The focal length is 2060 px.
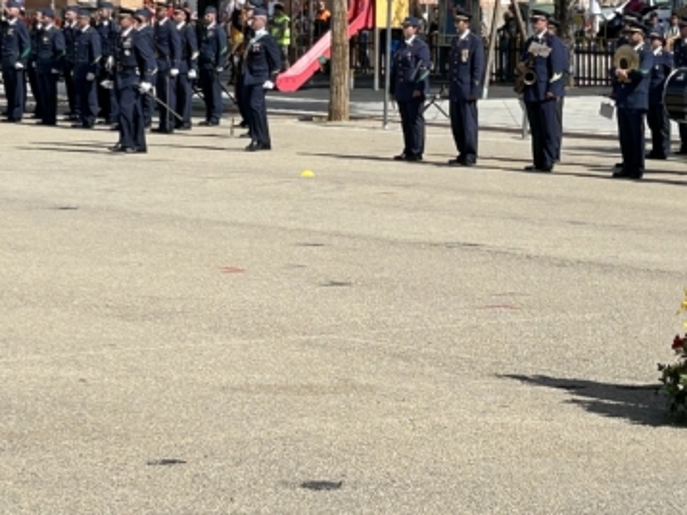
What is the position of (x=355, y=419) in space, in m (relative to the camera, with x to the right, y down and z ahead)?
(0.05, 0.70, 8.92)

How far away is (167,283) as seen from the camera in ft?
44.0

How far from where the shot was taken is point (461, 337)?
37.2ft

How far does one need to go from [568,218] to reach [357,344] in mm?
7914

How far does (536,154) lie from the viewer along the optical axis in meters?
24.8

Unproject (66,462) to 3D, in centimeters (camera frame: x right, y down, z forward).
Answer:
(-107, 79, 809)

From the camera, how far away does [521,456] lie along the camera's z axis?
823cm

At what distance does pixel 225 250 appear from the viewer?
50.4ft

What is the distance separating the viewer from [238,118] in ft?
118

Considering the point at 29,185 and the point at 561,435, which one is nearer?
the point at 561,435

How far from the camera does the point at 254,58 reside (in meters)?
26.2

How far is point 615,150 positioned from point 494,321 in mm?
17108

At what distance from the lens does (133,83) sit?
25.6 meters

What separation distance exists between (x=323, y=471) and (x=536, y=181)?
15.4 meters

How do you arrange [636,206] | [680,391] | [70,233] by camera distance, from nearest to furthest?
[680,391] → [70,233] → [636,206]

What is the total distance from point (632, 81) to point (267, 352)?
44.7ft

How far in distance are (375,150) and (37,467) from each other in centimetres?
1972

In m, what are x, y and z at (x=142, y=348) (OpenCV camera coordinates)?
(-1.04, 0.47, 10.79)

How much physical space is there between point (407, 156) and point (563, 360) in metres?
15.1

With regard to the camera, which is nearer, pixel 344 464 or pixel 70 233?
pixel 344 464

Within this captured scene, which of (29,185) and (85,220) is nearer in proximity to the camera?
(85,220)

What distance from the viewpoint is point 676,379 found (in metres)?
8.80

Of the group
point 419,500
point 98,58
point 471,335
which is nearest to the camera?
point 419,500
